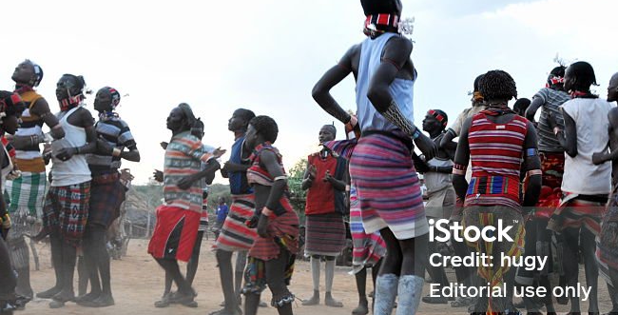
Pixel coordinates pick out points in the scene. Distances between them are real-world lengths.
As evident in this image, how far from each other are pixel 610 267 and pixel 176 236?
14.6ft

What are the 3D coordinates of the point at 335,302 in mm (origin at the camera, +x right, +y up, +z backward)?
(327, -1806, -9125)

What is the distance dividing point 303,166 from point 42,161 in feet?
48.4

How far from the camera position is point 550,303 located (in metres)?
6.76

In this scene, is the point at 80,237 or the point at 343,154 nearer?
the point at 343,154

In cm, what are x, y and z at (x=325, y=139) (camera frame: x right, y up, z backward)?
(21, 23, -940)

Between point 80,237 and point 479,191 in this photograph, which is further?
point 80,237

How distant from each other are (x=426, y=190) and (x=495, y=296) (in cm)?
422

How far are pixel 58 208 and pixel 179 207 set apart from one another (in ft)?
4.17

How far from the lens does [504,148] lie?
4.98m

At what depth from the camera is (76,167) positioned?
783cm

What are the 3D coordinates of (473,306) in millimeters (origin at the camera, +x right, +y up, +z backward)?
(1122, -1015, -4952)

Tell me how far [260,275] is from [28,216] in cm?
279

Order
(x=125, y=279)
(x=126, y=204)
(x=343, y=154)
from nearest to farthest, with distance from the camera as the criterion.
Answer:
(x=343, y=154)
(x=125, y=279)
(x=126, y=204)

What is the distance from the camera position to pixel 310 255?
29.1 feet

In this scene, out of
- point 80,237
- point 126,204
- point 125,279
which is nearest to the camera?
point 80,237

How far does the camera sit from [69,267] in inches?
315

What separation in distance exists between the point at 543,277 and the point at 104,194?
4712 mm

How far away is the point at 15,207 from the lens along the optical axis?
7.44 m

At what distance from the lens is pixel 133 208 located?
21.5m

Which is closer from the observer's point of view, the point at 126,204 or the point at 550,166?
the point at 550,166

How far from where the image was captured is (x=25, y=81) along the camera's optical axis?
7.45 metres

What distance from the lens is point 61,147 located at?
7.71 m
